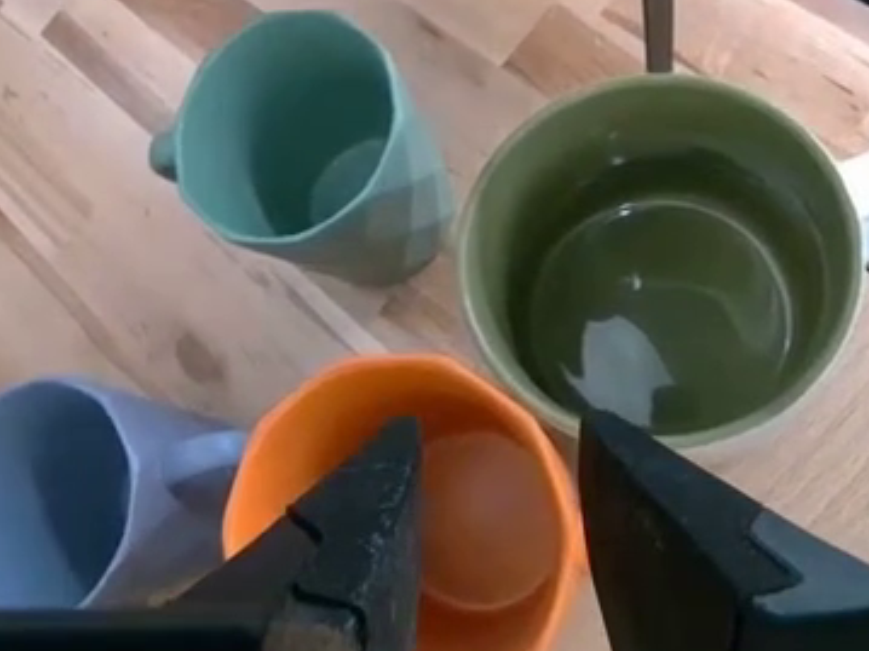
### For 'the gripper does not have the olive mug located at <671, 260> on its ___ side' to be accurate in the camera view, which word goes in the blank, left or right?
left

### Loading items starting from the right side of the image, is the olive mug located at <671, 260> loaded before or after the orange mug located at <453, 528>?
before

